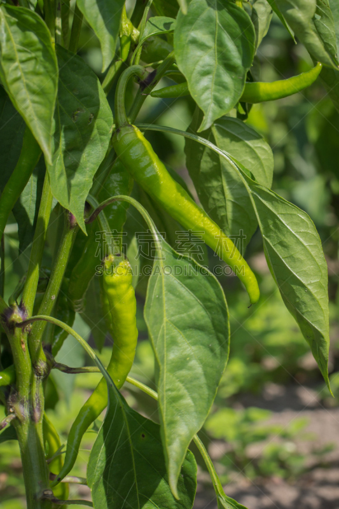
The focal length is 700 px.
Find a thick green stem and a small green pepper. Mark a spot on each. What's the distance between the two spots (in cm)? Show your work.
Thick green stem: at (53, 285), depth ≈ 37.6 cm
Small green pepper: at (171, 189), depth ≈ 38.5 cm
Gap in the image plane ≈ 8.2 cm
Depth gap = 38.5 - 37.6 = 0.9 cm
Distance = √(gap in the image plane² + depth gap²) = √(8.2² + 0.9²) = 8.2 cm
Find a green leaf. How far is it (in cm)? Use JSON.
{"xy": [184, 347], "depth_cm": 33.1}
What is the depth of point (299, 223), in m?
0.379
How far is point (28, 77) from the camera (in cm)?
31.4
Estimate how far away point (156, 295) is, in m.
0.339
